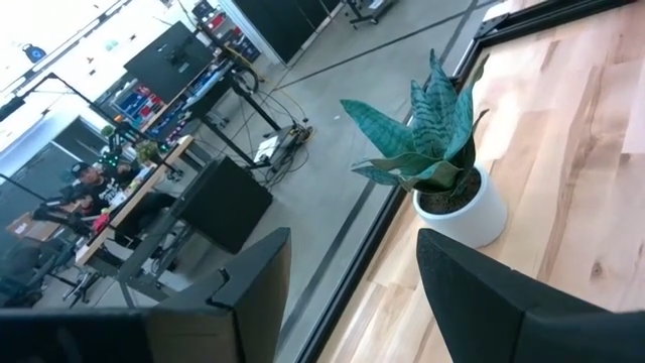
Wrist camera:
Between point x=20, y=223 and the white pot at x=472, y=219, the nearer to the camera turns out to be the white pot at x=472, y=219.
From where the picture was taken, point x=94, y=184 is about 9.2 feet away.
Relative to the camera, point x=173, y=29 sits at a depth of 8.4 feet.
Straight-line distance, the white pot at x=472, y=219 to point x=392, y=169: 0.4 feet.
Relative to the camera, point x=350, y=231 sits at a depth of 6.2 feet.
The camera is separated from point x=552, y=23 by 2.0 feet.
